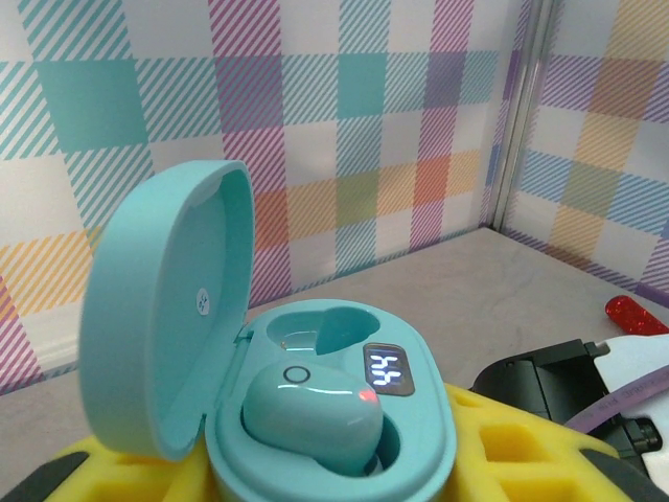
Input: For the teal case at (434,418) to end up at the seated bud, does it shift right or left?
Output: Left
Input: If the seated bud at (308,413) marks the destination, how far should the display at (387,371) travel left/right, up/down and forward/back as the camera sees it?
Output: Left 1.4 cm, then down 0.1 cm, then back 1.7 cm
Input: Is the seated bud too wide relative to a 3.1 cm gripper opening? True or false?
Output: False
